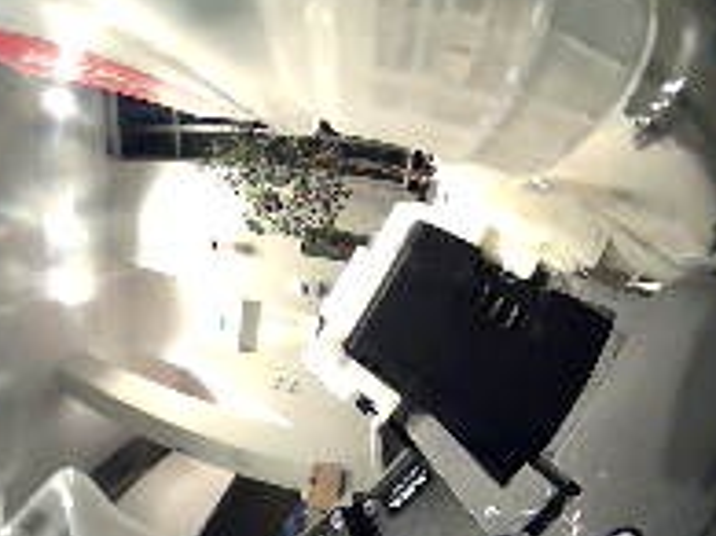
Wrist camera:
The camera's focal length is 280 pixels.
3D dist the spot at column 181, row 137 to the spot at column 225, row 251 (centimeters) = 159.1
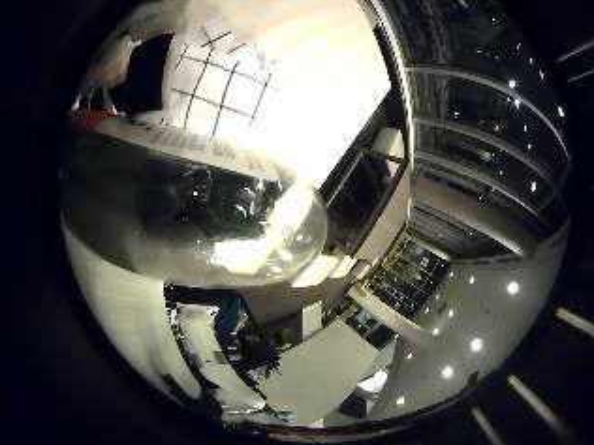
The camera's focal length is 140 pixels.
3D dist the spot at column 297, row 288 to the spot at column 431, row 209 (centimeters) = 330.8
